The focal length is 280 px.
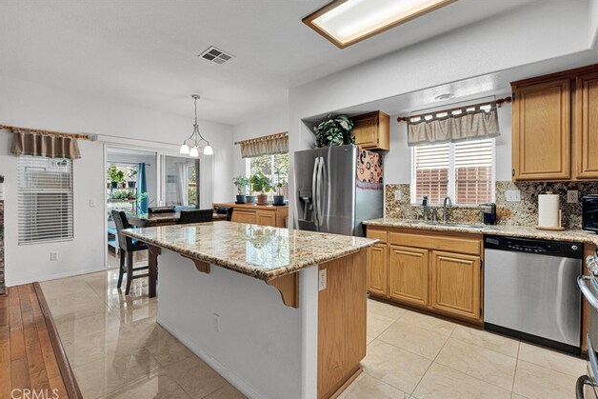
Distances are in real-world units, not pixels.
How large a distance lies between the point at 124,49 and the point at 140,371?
9.80 ft

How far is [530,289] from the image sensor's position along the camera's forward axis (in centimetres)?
229

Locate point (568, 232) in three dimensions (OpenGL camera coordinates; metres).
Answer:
(2.19, -0.27, -2.29)

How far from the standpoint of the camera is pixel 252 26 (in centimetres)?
248

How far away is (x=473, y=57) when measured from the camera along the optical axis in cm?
242

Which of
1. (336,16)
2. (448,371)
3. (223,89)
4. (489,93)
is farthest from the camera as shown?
(223,89)

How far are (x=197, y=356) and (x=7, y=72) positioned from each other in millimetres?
4232

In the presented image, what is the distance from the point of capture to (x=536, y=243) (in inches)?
88.5

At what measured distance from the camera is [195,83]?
380 cm

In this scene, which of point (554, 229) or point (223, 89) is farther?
point (223, 89)

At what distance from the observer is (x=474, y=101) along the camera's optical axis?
3089mm

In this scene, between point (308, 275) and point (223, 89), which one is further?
point (223, 89)

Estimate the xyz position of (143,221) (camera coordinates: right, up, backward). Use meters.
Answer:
(-1.87, -0.26, -3.36)

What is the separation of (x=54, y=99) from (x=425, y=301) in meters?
5.49

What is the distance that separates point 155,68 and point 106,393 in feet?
10.6

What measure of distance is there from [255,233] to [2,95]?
13.6 ft

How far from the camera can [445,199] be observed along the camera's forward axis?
3119mm

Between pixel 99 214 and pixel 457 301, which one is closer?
pixel 457 301

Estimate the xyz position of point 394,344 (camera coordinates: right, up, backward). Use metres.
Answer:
(0.79, -1.20, -2.32)

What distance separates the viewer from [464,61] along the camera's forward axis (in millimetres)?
2468

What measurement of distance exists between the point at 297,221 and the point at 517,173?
239 cm

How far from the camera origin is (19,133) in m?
3.70

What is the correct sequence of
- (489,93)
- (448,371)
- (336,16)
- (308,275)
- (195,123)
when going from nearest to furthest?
(308,275) → (448,371) → (336,16) → (489,93) → (195,123)
